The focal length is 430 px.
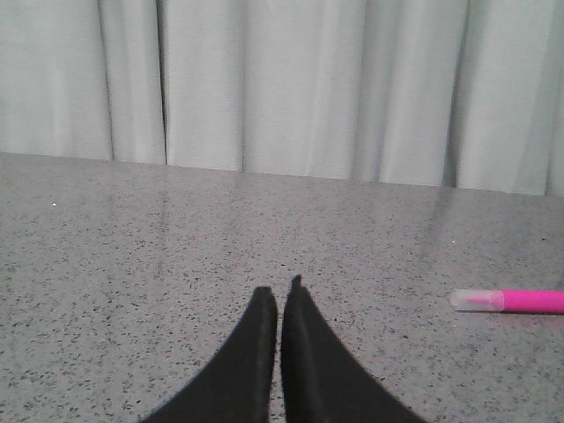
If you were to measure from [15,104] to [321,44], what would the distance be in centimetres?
41.5

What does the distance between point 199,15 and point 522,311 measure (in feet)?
1.556

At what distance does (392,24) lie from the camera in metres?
0.579

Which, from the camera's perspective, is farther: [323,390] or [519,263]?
[519,263]

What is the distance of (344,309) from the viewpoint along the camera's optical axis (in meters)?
0.307

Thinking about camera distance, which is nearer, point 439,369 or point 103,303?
point 439,369

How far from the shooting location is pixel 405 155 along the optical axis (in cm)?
61.6

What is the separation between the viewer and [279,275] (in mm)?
345

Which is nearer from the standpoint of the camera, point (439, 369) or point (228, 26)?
point (439, 369)

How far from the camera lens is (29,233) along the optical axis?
1.250ft

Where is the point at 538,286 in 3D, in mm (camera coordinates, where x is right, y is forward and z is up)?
(213, 366, -77)

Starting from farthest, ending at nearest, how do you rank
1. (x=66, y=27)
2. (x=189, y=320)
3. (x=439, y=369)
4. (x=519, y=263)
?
(x=66, y=27)
(x=519, y=263)
(x=189, y=320)
(x=439, y=369)

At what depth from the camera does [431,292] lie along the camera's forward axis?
34.2 centimetres

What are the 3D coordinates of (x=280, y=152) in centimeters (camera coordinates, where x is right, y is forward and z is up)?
(-0.3, 63.0, 6.0)

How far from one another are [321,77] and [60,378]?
44.9 centimetres

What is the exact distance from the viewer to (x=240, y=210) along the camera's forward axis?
47.1 cm

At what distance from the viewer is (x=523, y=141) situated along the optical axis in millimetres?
607

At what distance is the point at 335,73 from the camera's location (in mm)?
563

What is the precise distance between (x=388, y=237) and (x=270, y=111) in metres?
0.274

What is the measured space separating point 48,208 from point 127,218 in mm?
80

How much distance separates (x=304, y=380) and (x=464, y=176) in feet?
2.048

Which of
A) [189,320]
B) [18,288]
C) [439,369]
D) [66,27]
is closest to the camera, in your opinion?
[439,369]

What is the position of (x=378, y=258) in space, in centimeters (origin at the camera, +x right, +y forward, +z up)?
(8.6, 38.9, -5.8)
